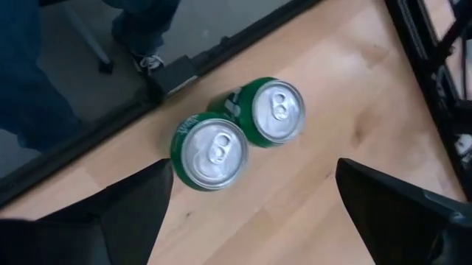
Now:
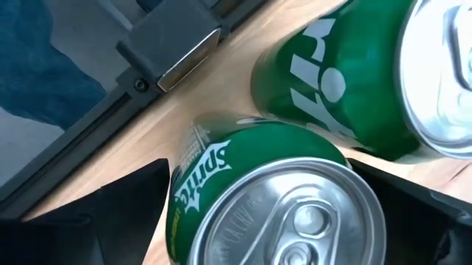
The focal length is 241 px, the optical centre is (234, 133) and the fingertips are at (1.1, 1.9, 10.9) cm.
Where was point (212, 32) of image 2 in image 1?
[192, 76]
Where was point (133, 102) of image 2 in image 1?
[140, 107]
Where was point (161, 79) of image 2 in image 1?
[167, 95]
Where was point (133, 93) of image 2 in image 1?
[142, 102]
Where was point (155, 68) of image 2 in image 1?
[165, 89]
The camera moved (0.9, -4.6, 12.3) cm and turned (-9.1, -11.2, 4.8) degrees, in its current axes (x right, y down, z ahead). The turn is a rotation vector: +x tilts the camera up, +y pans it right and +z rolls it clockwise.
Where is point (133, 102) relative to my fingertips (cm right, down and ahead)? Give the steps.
In image 1: (140, 107)
Lens distortion: small
With the camera's turn undone = (140, 107) rotated by (9.1, 11.2, -4.8) degrees = (186, 76)
Parallax in x = 186 − 133 = 53 px
Pixels from centre = 186 − 234 = -48 px
Depth = (focal length × move right − pixels from centre × move ahead) ÷ parallax = (241 × 0.9 − (-48) × 12.3) ÷ 53 = (216.9 − (-590.4)) ÷ 53 = 807.3 ÷ 53 = 15.2 cm
Right of the camera = (x − centre x) × depth ÷ focal length = (133 − 234) × 15.2 ÷ 241 = -6.4 cm
Down from the camera = (y − centre y) × depth ÷ focal length = (102 − 133) × 15.2 ÷ 241 = -2.0 cm
From the fingertips = (right, down, depth) − fingertips = (-6.4, -2.0, 15.2) − (1.1, 1.9, 10.9) = (-7.5, -3.9, 4.3) cm
Between the fingers? no
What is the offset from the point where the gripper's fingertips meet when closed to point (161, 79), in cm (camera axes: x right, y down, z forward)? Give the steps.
In image 1: (167, 95)
Lens distortion: small
With the camera's turn undone = (167, 95) rotated by (9.1, 11.2, -4.8) degrees = (210, 60)
Parallax in x = 210 − 161 = 49 px
Pixels from centre = 210 − 234 = -24 px
Depth = (focal length × move right − pixels from centre × move ahead) ÷ parallax = (241 × 0.9 − (-24) × 12.3) ÷ 49 = (216.9 − (-295.2)) ÷ 49 = 512.1 ÷ 49 = 10.5 cm
Right of the camera = (x − centre x) × depth ÷ focal length = (161 − 234) × 10.5 ÷ 241 = -3.2 cm
Down from the camera = (y − centre y) × depth ÷ focal length = (79 − 133) × 10.5 ÷ 241 = -2.4 cm
From the fingertips = (right, down, depth) − fingertips = (-3.2, -2.4, 10.5) − (1.1, 1.9, 10.9) = (-4.3, -4.3, -0.4) cm
Between the fingers? no
